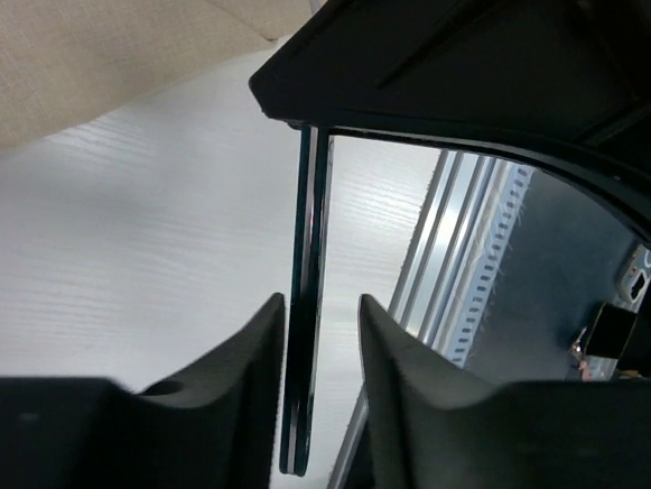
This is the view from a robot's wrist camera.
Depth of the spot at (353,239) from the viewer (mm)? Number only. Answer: 326
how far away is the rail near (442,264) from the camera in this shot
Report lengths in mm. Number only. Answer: 394
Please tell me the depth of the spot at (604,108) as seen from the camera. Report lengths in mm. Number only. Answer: 89
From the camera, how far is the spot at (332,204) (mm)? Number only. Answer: 306
